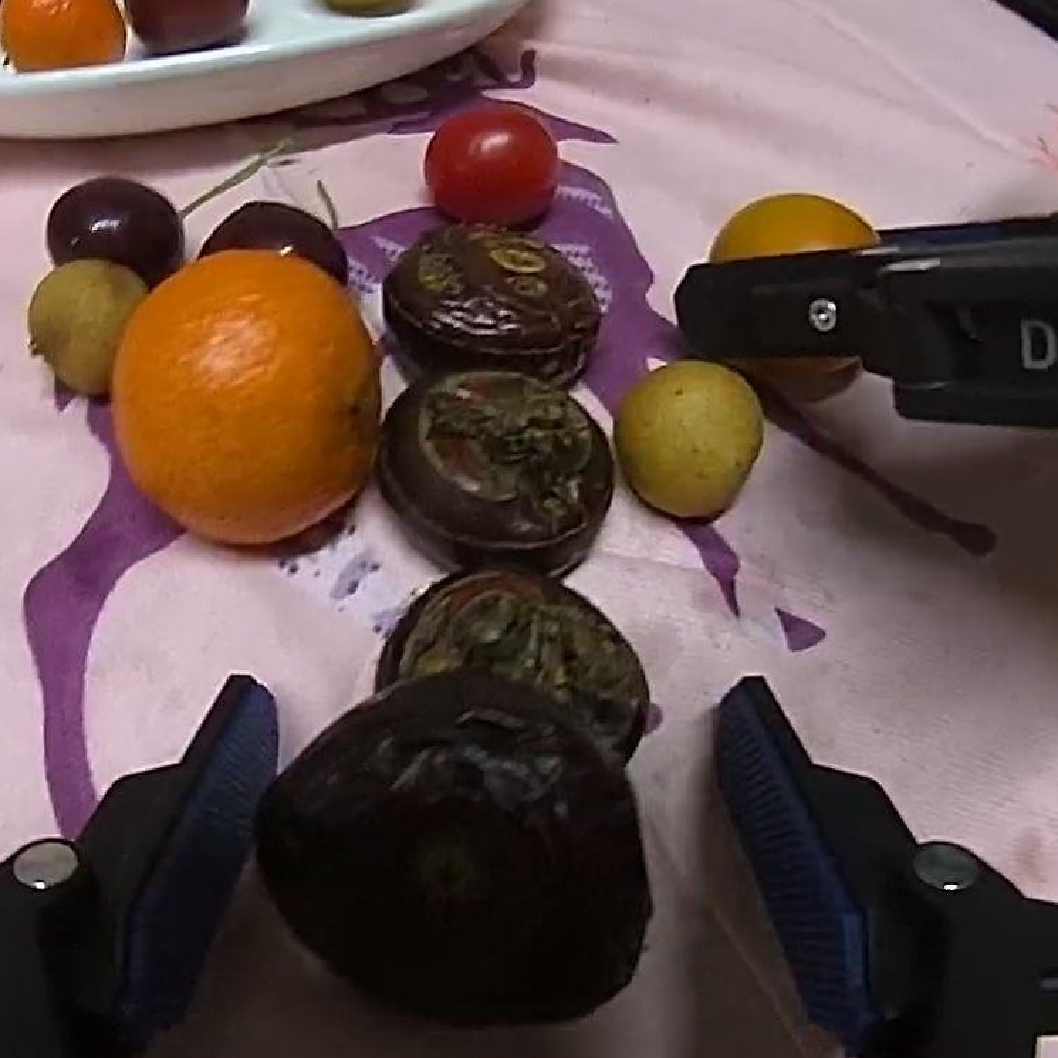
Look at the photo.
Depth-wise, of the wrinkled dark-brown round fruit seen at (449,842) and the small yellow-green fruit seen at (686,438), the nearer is the wrinkled dark-brown round fruit.
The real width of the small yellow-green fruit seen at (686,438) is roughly 2.4 cm.
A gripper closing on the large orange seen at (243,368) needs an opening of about 4.0 cm.
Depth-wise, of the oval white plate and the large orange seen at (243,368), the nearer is the large orange.
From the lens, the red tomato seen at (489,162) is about 18.9 cm away.
